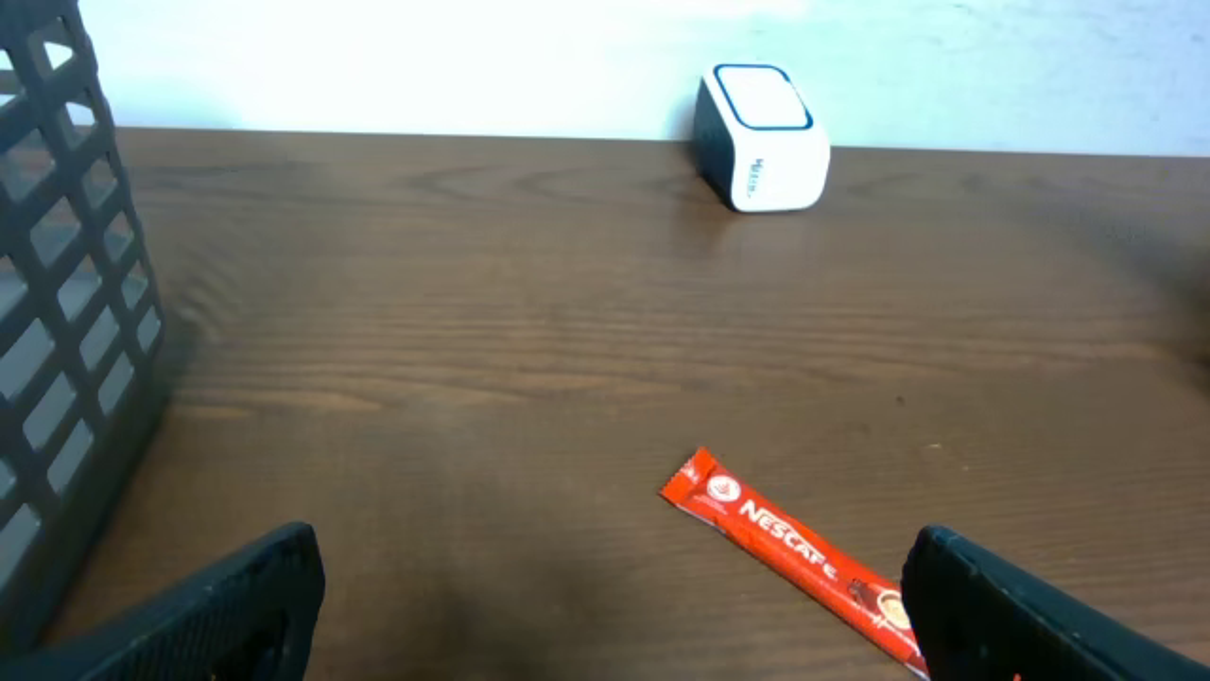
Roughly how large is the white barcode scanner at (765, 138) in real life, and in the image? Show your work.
Physical size: about 11.9 cm
Edges: (692, 138), (827, 138)
Size in the image = 827 - 692 = 135 px
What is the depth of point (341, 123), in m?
0.560
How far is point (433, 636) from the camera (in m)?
0.229
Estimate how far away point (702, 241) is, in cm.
47.2
